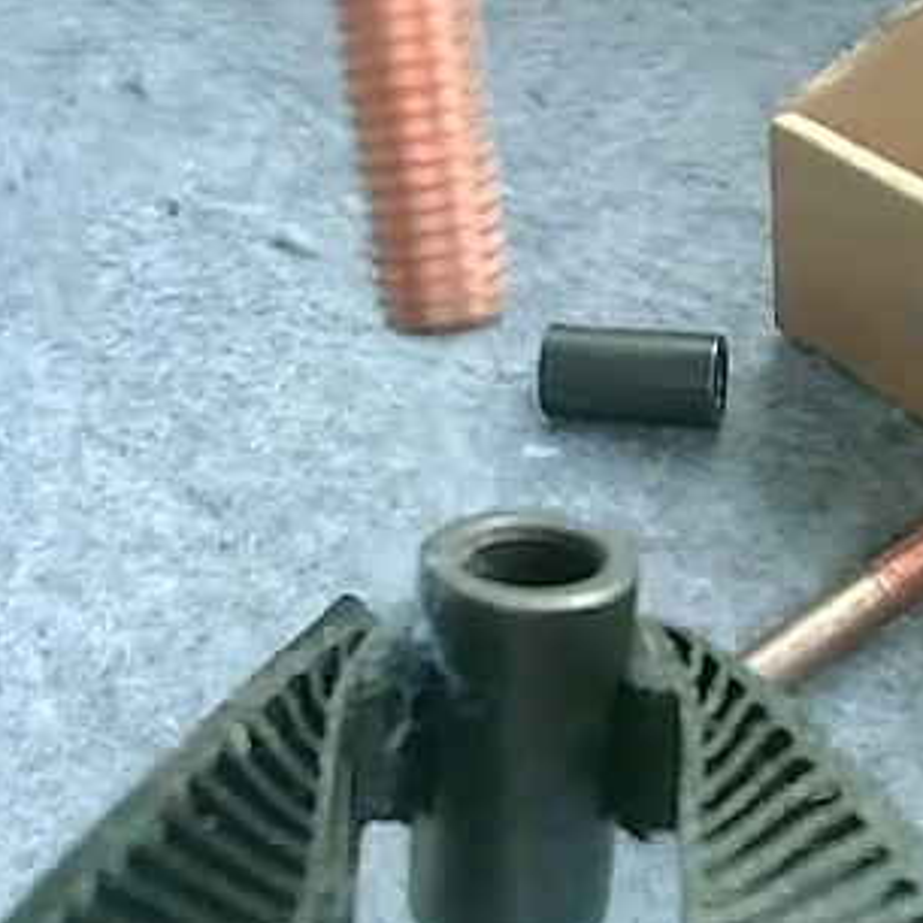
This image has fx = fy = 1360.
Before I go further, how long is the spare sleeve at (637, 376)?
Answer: 35 millimeters
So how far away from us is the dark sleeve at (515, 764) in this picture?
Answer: 113 millimeters
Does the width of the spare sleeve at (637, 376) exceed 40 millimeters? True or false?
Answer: false
